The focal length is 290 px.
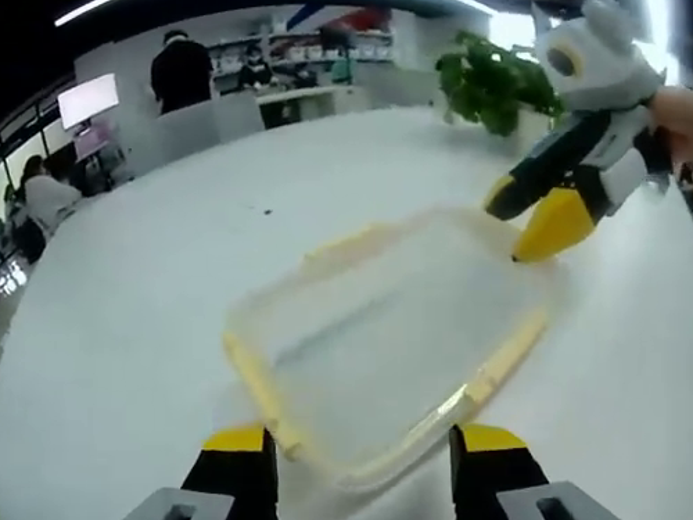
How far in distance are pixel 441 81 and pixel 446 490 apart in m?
0.669

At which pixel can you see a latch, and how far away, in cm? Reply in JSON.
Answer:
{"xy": [505, 361], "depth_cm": 15.8}

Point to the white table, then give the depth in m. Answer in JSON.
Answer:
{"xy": [117, 343], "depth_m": 0.204}

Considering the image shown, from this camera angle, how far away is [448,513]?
0.099 m

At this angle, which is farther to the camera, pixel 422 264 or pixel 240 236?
pixel 240 236

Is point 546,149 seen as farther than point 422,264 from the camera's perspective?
No

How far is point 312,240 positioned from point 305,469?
0.220m

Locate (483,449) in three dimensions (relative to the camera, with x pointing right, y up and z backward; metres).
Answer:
(0.046, -0.063, -0.075)

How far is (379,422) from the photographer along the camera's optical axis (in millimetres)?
147

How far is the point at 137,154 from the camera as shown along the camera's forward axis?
0.673 m

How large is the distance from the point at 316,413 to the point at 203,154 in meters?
0.810

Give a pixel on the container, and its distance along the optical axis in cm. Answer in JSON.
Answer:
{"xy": [387, 358], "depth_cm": 18.3}

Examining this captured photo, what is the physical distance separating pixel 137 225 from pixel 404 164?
47.1 cm

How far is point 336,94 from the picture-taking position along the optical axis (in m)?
2.754

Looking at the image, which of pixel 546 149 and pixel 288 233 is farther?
pixel 288 233

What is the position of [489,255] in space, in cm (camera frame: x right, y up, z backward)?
(14.0, 0.6, -26.4)

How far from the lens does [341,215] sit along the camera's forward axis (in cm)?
34.3

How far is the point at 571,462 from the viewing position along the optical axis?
103mm

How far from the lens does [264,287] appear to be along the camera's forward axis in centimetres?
25.0

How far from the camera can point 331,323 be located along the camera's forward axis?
0.210 metres
